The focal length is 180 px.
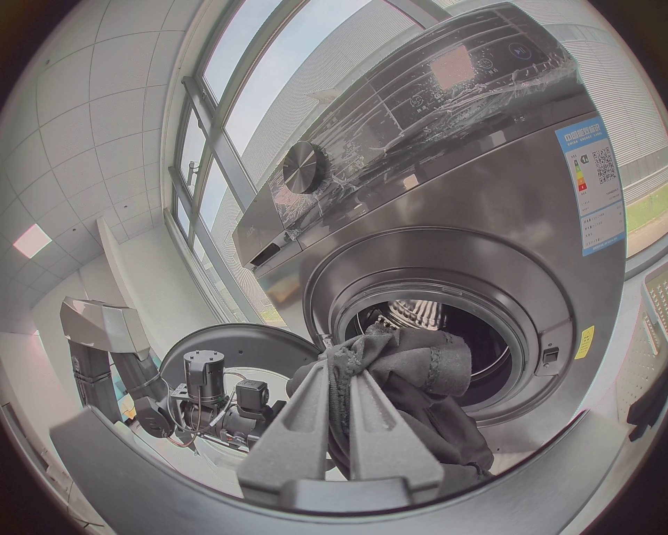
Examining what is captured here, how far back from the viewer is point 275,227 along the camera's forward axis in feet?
0.87

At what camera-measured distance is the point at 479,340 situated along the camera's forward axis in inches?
14.35

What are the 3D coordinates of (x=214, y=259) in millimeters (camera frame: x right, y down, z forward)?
(-1715, -101, 2295)

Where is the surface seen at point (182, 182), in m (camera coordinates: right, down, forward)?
(-2.293, -1.276, 2.074)

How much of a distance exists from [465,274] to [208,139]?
183.4 centimetres

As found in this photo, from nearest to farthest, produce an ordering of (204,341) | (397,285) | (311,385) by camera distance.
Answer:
1. (311,385)
2. (397,285)
3. (204,341)

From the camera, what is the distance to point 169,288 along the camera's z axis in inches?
106.66

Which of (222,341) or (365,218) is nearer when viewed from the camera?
(365,218)

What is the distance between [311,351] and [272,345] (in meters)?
0.08

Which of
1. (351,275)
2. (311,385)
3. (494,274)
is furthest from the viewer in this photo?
(351,275)

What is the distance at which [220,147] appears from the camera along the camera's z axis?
114.6 centimetres

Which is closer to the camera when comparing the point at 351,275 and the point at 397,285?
the point at 397,285

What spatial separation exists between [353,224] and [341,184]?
0.05 m

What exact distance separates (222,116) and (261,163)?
25.55 inches

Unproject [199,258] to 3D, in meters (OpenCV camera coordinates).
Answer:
(-2.595, -0.164, 2.993)

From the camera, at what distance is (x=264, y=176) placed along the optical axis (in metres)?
1.18

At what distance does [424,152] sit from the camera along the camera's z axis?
0.12m

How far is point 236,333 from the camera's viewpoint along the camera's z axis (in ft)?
1.01

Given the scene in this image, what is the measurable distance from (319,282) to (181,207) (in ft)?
11.80

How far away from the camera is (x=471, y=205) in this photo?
0.13m

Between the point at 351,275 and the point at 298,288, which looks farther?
the point at 298,288

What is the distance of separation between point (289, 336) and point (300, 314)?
0.05 m

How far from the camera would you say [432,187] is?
137 millimetres
